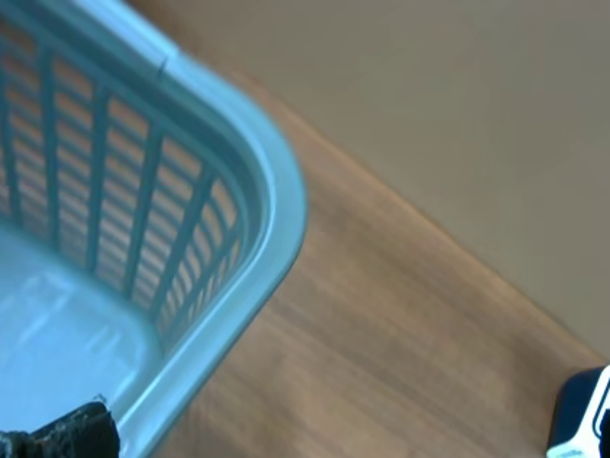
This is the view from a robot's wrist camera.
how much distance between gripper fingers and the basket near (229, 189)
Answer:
176 mm
